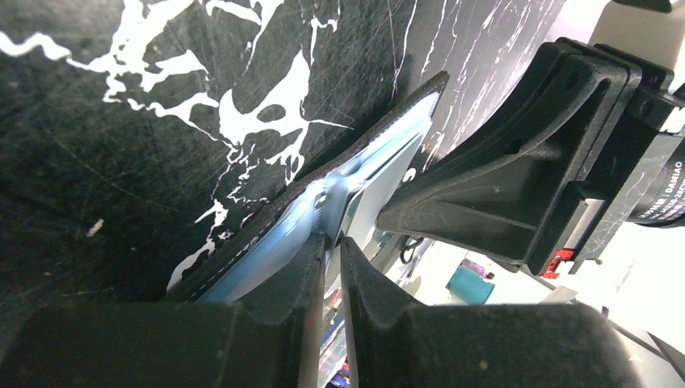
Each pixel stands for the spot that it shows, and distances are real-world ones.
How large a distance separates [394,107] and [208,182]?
94 mm

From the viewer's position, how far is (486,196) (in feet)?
0.584

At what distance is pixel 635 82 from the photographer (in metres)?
0.128

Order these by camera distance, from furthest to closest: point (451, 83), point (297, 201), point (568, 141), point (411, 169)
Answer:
point (411, 169) > point (451, 83) > point (568, 141) > point (297, 201)

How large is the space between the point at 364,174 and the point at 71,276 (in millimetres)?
99

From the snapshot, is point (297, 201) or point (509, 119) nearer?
point (297, 201)

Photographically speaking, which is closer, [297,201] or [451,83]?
[297,201]

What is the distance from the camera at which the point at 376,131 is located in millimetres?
128

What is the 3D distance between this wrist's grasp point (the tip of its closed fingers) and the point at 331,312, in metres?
0.197

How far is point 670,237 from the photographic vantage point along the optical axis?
0.346m

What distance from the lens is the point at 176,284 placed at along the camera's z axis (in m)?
0.090

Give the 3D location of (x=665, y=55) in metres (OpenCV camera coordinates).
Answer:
(0.127, -0.055, 0.133)

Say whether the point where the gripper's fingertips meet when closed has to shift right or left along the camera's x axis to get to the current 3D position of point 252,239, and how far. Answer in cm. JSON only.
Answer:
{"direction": "left", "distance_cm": 2.2}

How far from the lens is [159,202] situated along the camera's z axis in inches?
2.72

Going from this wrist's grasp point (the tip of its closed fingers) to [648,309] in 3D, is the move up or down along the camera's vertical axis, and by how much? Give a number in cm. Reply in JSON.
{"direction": "down", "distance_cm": 9.6}

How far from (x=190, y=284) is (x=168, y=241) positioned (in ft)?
0.071

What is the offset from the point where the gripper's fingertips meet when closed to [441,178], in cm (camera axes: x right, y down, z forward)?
(5.6, -2.7, 2.8)

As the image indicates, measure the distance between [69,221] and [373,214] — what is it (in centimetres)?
14.0

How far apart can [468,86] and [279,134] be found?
0.199m

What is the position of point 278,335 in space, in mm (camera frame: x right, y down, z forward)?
(-7, 18, 45)

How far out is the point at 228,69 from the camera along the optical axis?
65mm

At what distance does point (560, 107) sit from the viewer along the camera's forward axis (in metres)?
0.141

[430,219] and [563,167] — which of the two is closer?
[563,167]

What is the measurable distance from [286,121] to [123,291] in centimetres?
5.4

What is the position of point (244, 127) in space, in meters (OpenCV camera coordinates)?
(-0.020, -0.016, 0.077)

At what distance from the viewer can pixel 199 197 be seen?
0.257 feet

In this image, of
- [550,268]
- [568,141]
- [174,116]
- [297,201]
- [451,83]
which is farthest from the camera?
[451,83]
